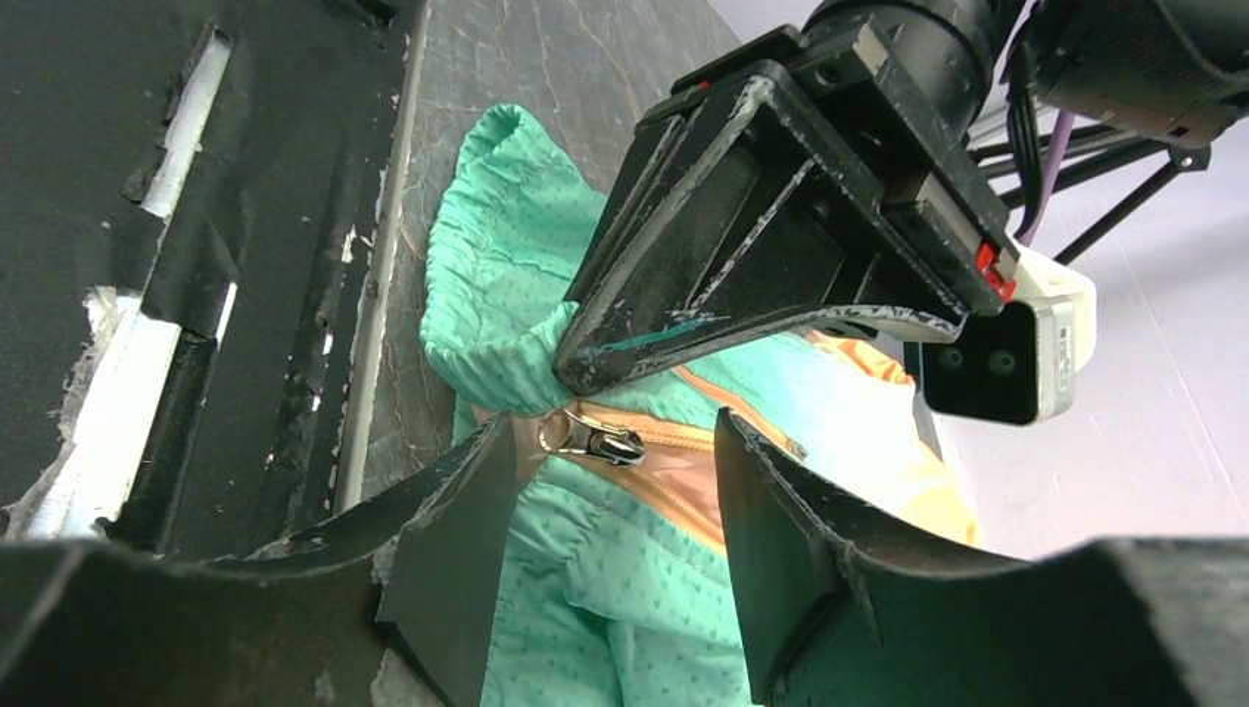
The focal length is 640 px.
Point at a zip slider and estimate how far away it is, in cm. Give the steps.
Position in the image: (600, 441)
Edge pixels: (538, 427), (643, 447)
Size in the image = sqrt((643 - 538)^2 + (447 - 427)^2) = 107 px
Actual size ≈ 2.7 cm
Distance from the camera = focal length * actual size / size in the image = 640 * 2.7 / 107 = 16.1 cm
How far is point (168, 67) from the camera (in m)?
0.19
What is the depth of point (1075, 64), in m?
0.18
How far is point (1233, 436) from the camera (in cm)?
61.2
